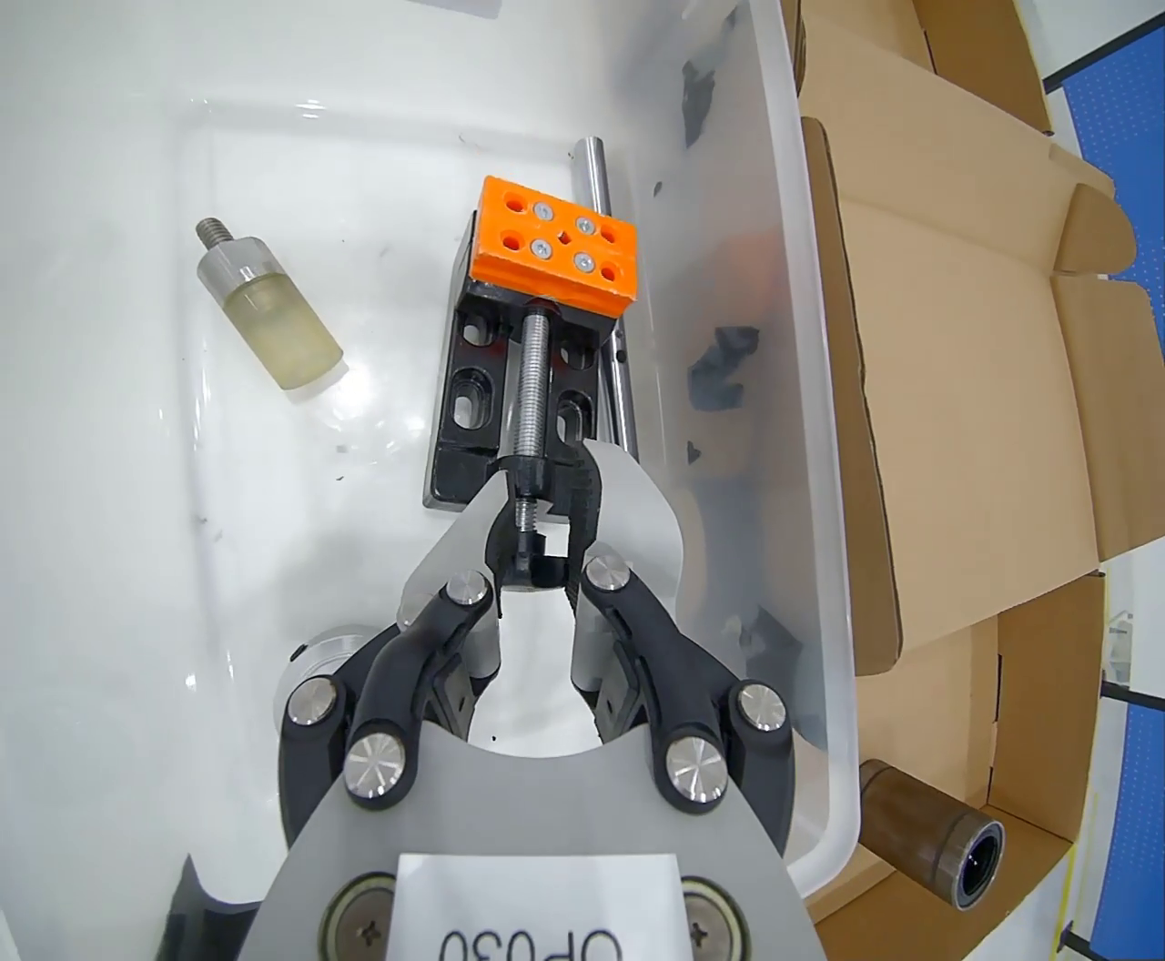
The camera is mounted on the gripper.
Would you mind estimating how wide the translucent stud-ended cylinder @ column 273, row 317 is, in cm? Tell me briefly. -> 2.4 cm wide.
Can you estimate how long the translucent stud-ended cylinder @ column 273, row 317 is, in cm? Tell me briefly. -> It comes to about 6.4 cm.
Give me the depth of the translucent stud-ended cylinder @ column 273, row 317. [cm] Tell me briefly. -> About 14.4 cm.
